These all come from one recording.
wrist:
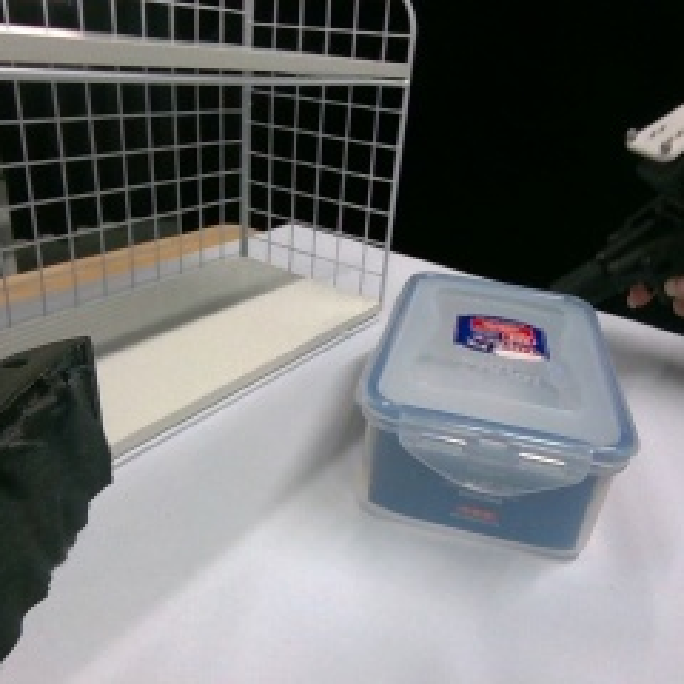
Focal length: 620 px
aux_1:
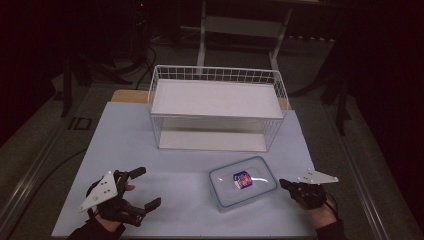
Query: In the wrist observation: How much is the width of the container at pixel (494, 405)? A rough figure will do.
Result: ~125mm
